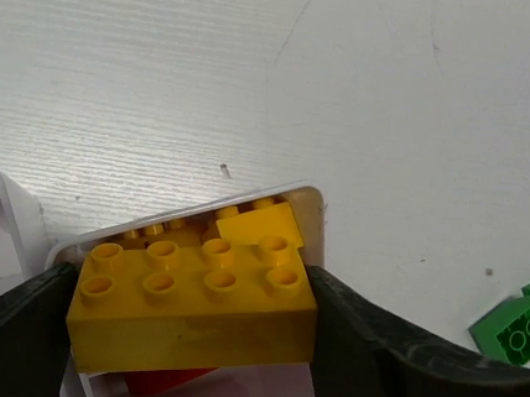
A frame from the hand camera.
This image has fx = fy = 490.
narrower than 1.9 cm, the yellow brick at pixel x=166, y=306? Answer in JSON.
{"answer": false}

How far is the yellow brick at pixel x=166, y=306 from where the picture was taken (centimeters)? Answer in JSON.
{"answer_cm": 12.6}

